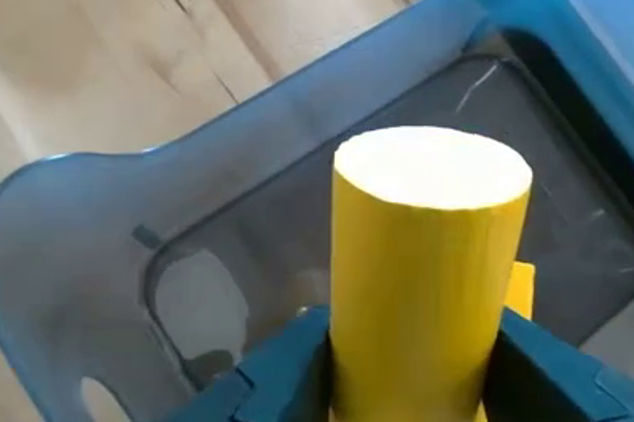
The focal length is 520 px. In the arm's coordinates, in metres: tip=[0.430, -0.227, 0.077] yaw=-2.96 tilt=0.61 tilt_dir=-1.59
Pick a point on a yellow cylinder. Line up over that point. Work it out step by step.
Yellow cylinder: at (426, 306)
Spot straight below the gripper: (406, 323)
Offset right in the picture ≈ -0.005 m (measured parallel to the ground, though from here the point appears right of the landing spot)
Offset up in the picture ≈ 0.000 m
Picture right, in the arm's axes = (cos(yaw), sin(yaw)) = (cos(-2.96), sin(-2.96)) = (-0.984, -0.181)
Picture up, in the arm's axes = (-sin(yaw), cos(yaw)) = (0.181, -0.984)
Move = offset right × picture right + offset up × picture up = -0.005 × (-0.984, -0.181) + 0.000 × (0.181, -0.984) = (0.005, 0.001) m
Goal = tip + move = (0.430, -0.227) + (0.005, 0.001) = (0.435, -0.226) m
Distance to move = √(0.005² + 0.001²) = 0.005 m
Lined up before the move (within 0.02 m)? 0.005 < 0.02, so yes
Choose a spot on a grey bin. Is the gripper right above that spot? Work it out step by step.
Grey bin: at (77, 234)
Spot straight below the gripper: (406, 323)
Offset right in the picture ≈ -0.077 m
Offset up in the picture ≈ 0.022 m
Picture right, in the arm's axes = (cos(yaw), sin(yaw)) = (cos(-2.96), sin(-2.96)) = (-0.984, -0.181)
Picture up, in the arm's axes = (-sin(yaw), cos(yaw)) = (0.181, -0.984)
Move = offset right × picture right + offset up × picture up = -0.077 × (-0.984, -0.181) + 0.022 × (0.181, -0.984) = (0.080, -0.008) m
Goal = tip + move = (0.430, -0.227) + (0.080, -0.008) = (0.510, -0.235) m
Distance to move = √(0.080² + (-0.008)²) = 0.080 m
Lined up (within 0.02 m)? 0.080 ≥ 0.02, so no
